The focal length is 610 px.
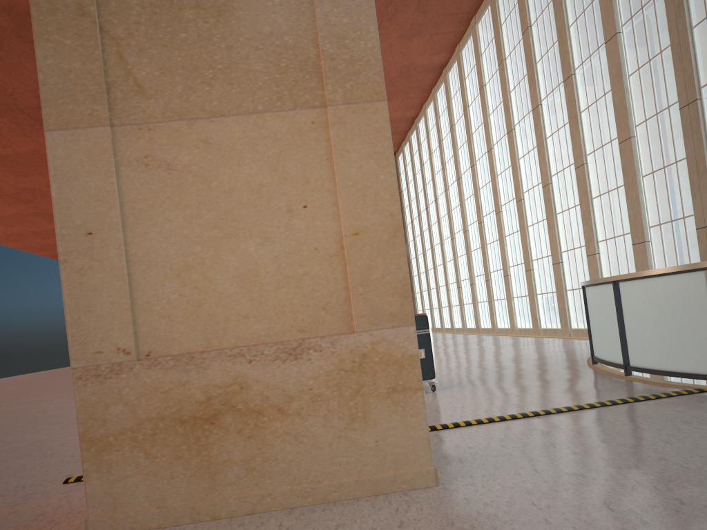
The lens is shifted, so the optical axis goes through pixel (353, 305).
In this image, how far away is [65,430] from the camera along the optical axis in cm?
1299

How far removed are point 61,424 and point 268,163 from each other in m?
11.4

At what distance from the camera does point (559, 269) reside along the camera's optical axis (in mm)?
26772

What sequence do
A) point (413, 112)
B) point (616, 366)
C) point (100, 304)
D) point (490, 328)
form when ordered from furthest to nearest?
point (413, 112) → point (490, 328) → point (616, 366) → point (100, 304)

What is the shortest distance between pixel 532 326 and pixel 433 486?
26482 millimetres

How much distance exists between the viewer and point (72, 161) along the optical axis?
5.31 meters

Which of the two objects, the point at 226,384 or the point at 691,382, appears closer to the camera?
the point at 226,384

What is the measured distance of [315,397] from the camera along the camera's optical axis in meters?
5.42

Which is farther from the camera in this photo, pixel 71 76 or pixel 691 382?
pixel 691 382

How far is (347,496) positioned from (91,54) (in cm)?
449

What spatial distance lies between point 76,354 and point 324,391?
2.16m

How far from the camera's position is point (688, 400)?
7.90 metres

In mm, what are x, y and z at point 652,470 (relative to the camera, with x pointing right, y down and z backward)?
(2521, 1393, -5147)

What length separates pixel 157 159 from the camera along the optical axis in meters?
5.41

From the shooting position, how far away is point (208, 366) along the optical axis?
5.35m

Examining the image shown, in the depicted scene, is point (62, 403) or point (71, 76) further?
point (62, 403)

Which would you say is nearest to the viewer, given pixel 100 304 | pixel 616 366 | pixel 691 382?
pixel 100 304

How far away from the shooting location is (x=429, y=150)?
46851mm

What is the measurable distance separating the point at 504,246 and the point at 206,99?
96.5 feet

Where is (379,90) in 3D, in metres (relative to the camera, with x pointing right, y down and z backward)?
(0.24, -1.96, -5.58)

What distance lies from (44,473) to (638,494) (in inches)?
294

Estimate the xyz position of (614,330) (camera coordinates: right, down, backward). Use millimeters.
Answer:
(4670, 462, -10917)

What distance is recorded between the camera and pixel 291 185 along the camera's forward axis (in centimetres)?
550
